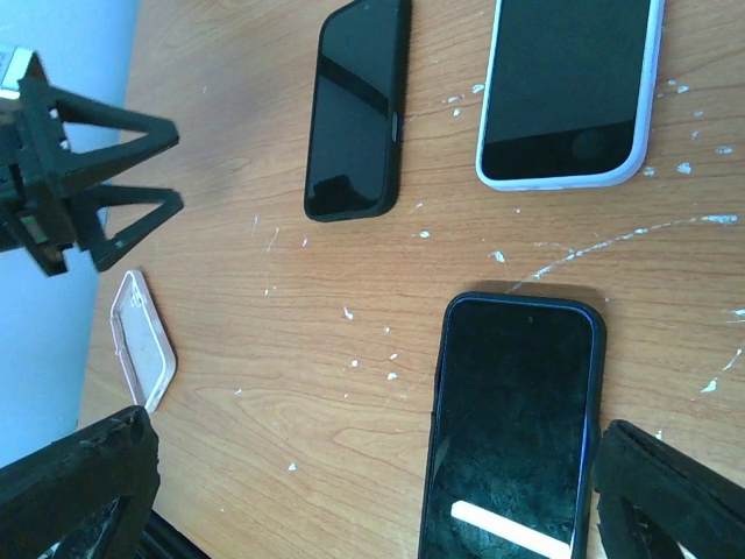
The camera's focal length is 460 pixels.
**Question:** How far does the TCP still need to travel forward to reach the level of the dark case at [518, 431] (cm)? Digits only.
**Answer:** 7.8

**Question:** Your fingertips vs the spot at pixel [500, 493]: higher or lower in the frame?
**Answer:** higher

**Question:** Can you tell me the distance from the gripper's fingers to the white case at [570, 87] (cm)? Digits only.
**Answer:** 18.2

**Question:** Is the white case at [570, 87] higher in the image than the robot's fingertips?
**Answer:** yes

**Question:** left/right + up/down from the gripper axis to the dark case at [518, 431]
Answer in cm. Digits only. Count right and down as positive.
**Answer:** (6.2, 8.1)

